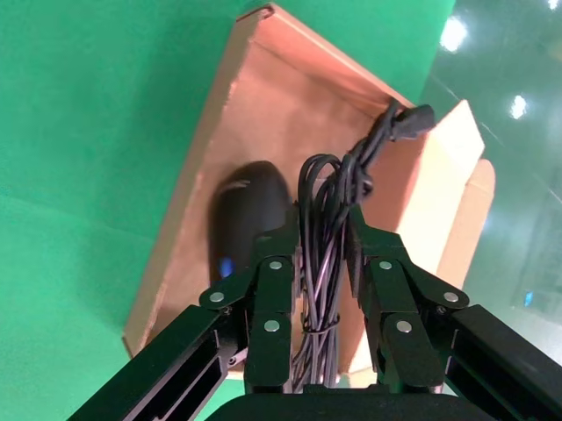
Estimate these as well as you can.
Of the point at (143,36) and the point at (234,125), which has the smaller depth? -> the point at (143,36)
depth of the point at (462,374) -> approx. 90 mm
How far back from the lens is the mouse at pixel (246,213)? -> approx. 248 mm
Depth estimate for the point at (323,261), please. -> approx. 143 mm
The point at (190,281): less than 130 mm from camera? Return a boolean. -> false
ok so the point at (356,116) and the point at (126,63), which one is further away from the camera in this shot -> the point at (356,116)
